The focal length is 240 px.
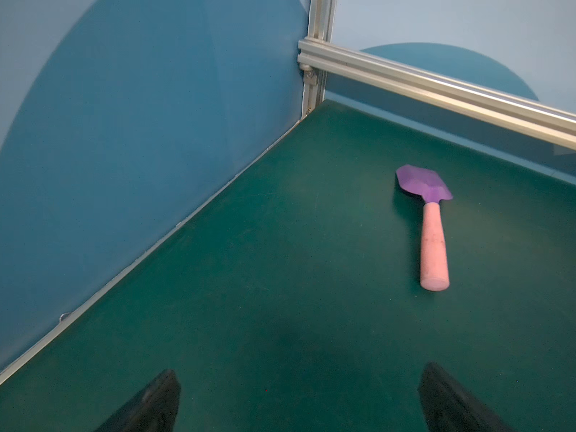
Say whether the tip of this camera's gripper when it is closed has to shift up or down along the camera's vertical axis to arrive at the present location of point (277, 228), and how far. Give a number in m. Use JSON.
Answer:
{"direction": "up", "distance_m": 0.039}

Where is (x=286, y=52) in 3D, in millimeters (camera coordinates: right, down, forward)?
(-2, -251, 408)

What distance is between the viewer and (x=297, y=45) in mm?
429

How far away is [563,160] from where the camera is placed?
0.36 m

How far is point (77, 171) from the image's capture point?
0.740 ft

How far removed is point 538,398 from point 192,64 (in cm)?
45.0

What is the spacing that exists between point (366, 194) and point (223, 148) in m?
0.22

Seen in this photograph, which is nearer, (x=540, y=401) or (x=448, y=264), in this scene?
(x=540, y=401)

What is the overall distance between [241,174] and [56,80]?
0.20 metres

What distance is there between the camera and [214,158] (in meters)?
0.36

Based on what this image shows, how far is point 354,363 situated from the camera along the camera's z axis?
0.666ft

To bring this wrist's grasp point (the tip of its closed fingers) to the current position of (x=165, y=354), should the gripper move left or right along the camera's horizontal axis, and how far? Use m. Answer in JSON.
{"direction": "left", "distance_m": 0.107}

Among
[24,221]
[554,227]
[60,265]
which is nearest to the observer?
[24,221]

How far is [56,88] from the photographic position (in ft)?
0.64

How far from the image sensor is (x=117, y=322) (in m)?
0.22

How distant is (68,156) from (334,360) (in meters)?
0.28

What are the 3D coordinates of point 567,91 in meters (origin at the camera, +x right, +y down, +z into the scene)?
(0.394, -0.164, 0.329)

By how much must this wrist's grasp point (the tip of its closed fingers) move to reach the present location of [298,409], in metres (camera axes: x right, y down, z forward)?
(0.005, 0.087, 0.091)

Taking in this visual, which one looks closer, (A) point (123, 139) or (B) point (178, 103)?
(A) point (123, 139)

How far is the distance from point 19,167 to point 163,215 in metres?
0.13

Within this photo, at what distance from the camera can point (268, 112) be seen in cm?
42.6

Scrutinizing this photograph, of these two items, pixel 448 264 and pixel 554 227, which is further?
pixel 554 227

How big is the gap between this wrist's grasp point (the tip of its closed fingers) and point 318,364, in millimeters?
130

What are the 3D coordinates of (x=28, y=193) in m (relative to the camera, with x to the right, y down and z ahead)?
(-0.206, -0.017, 0.203)

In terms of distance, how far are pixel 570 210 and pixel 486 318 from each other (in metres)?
0.26

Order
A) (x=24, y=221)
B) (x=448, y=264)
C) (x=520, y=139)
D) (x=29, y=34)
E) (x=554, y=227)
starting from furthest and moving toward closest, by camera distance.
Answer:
(x=520, y=139) > (x=554, y=227) > (x=448, y=264) > (x=24, y=221) > (x=29, y=34)

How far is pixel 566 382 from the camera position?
0.646 ft
